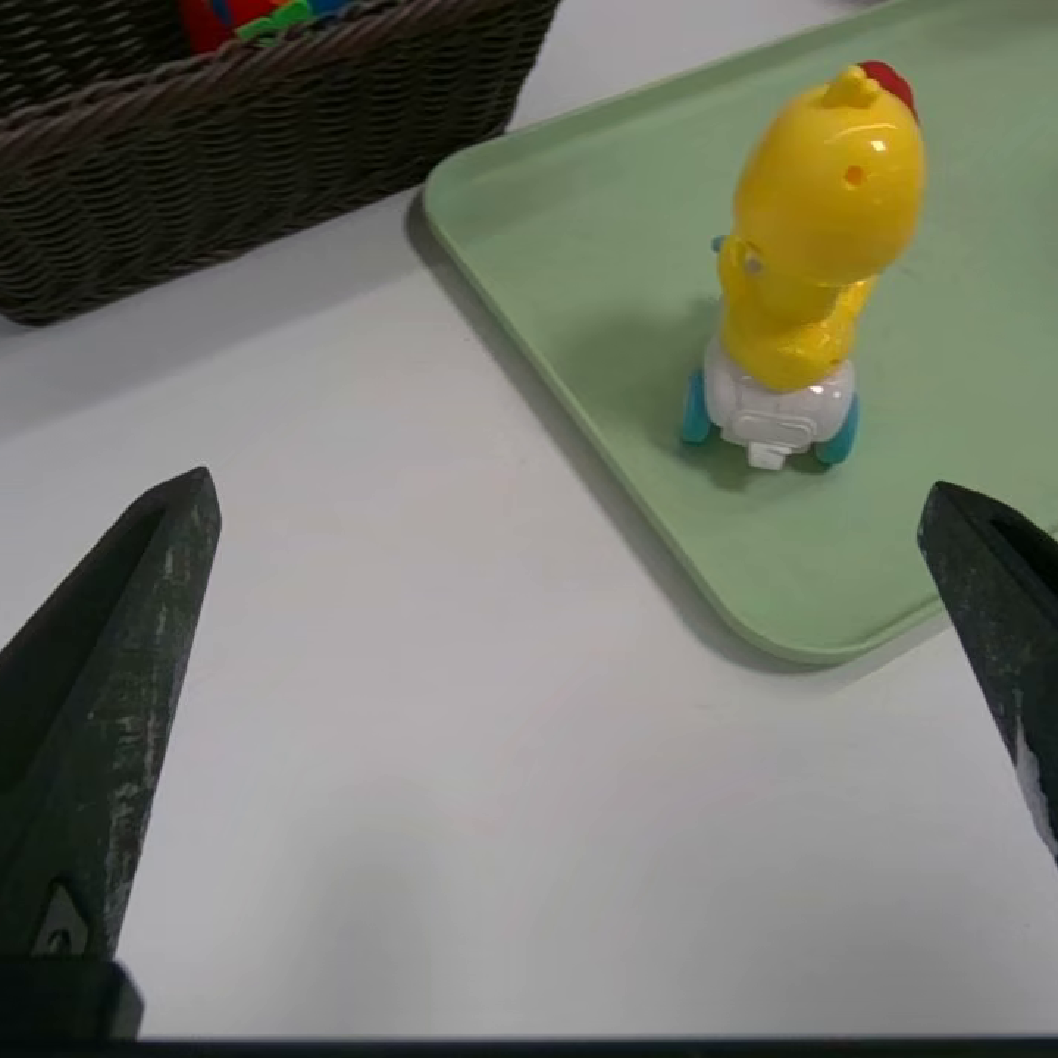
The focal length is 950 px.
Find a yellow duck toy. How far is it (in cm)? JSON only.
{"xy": [830, 185], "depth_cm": 24.2}
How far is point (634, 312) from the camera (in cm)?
36.4
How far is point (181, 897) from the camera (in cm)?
25.6
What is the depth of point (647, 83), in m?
0.448
